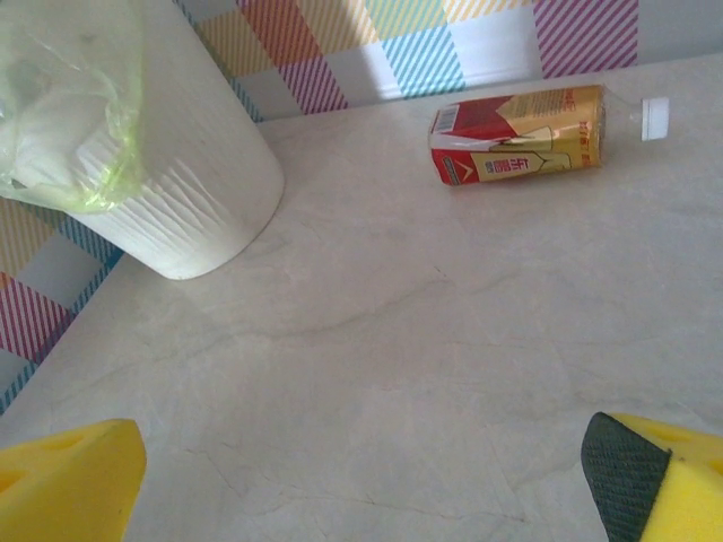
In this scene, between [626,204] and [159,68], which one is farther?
[159,68]

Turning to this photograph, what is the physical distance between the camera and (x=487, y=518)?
263 mm

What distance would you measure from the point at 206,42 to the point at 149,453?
553 mm

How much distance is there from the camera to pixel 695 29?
0.392 m

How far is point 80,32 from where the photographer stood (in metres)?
0.332

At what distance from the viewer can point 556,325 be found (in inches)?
12.30

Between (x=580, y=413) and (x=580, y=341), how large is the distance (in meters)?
0.050

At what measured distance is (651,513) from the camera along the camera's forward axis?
73 millimetres

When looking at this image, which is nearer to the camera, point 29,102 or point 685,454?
point 685,454

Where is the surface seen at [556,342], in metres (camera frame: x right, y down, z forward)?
(0.138, 0.049, 0.306)

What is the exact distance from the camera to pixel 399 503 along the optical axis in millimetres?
291

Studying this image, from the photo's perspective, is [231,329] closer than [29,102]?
No

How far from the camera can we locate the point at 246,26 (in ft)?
1.930

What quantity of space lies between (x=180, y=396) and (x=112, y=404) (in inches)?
4.01

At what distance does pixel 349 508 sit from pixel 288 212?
344 mm

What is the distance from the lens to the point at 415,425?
0.317m

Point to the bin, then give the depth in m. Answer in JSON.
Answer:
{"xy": [171, 171], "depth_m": 0.436}

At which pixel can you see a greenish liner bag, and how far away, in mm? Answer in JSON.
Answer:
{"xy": [79, 102], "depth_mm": 352}

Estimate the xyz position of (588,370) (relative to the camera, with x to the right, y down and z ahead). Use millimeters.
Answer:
(150, 64, 286)
